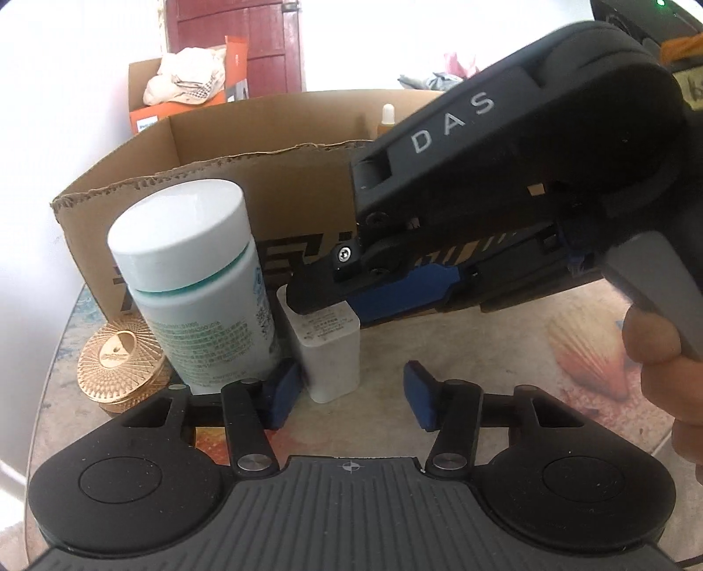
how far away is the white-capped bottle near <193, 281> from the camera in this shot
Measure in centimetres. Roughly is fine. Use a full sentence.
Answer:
The distance from the camera to the white-capped bottle near <193, 281> is 9 cm.
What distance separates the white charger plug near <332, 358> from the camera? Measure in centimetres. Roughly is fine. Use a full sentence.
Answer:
The distance between the camera and the white charger plug near <332, 358> comes out to 14 cm.
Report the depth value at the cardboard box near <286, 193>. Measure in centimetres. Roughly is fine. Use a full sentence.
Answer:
In camera coordinates, the cardboard box near <286, 193> has a depth of 13 cm.
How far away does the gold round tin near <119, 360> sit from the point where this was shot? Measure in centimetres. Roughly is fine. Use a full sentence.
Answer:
The gold round tin near <119, 360> has a depth from the camera of 12 cm.
